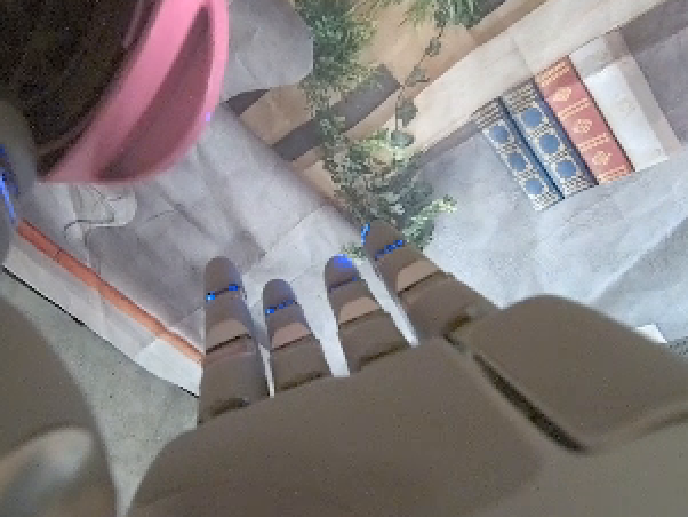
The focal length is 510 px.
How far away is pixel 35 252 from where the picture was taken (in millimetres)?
825

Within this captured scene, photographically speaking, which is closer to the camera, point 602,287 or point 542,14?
point 542,14

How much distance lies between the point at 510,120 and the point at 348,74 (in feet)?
0.55

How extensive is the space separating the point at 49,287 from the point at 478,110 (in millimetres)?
779

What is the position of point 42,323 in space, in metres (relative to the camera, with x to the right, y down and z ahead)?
(-0.571, 0.112, 0.910)

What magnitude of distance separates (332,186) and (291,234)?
11.7 cm

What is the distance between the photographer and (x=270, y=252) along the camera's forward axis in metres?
0.74

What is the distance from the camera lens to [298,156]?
0.62 meters

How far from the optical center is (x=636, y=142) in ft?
1.72

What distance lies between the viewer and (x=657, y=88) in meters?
0.48

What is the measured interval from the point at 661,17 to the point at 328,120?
298mm

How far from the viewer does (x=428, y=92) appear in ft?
1.69

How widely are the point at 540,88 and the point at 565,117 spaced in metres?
0.04

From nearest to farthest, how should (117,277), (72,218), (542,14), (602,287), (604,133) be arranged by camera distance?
1. (542,14)
2. (604,133)
3. (602,287)
4. (72,218)
5. (117,277)

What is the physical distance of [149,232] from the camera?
73.5 cm

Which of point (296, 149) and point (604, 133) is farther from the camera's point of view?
point (296, 149)

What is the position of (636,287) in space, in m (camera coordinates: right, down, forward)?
(0.346, 0.031, 0.657)

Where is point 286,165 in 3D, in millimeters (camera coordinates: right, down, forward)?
(-75, -108, 643)

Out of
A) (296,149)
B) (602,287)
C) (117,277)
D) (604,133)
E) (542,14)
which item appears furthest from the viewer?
(117,277)

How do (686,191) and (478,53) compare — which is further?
(686,191)

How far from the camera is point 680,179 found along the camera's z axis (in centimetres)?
54.6

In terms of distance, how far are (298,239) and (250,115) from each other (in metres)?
0.18

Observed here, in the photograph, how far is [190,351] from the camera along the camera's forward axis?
36.91 inches
